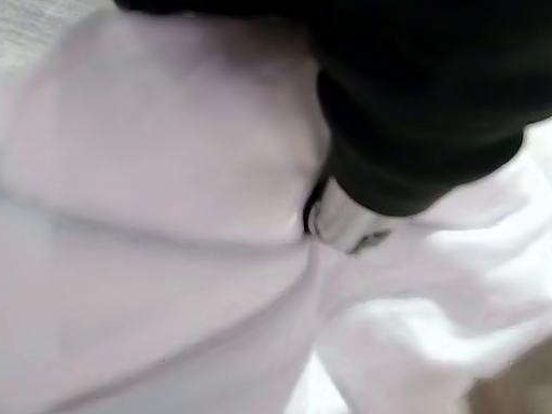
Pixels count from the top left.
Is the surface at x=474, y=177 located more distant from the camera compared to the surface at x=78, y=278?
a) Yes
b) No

b

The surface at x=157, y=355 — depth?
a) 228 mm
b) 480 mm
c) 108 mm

c

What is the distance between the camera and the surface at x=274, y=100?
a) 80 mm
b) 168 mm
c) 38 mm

a

